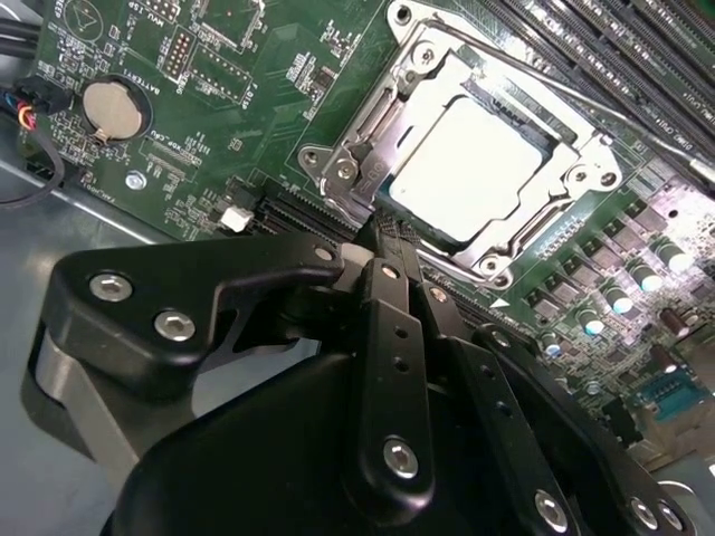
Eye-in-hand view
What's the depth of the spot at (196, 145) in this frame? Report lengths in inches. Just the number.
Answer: 6.4
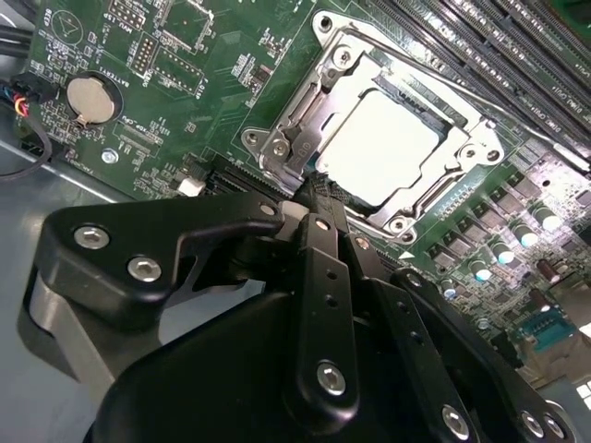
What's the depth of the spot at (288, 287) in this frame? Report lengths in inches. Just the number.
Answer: 3.7
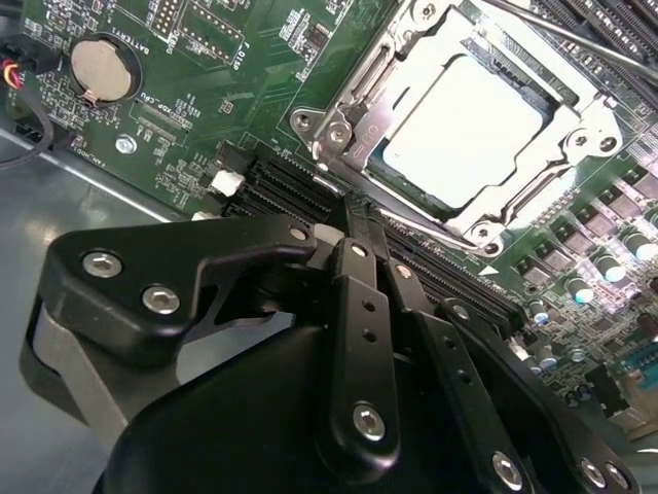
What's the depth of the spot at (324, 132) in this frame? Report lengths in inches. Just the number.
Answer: 5.7
